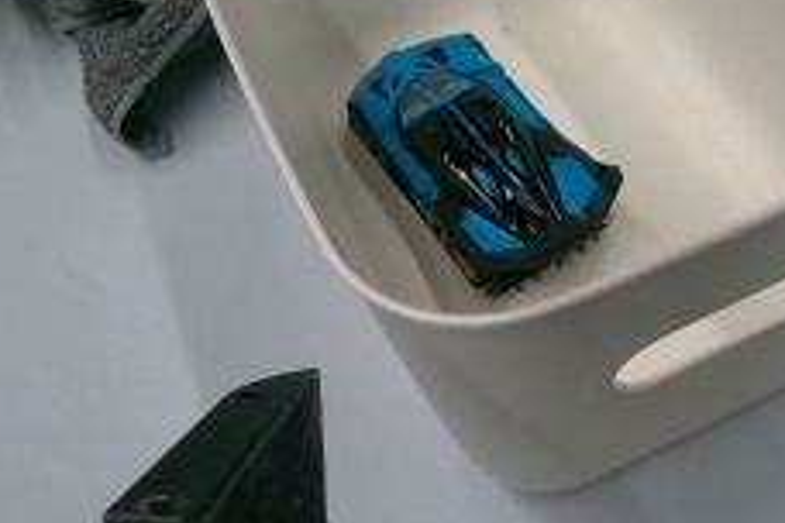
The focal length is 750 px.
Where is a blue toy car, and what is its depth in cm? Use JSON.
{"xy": [483, 163], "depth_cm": 29.3}
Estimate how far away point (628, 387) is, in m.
0.191
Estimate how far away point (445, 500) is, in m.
0.272
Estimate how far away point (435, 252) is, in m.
0.318
